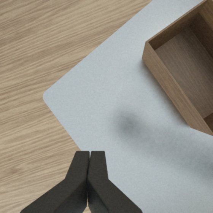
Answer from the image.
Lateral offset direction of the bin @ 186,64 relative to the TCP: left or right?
right

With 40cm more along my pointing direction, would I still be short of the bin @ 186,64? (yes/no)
no

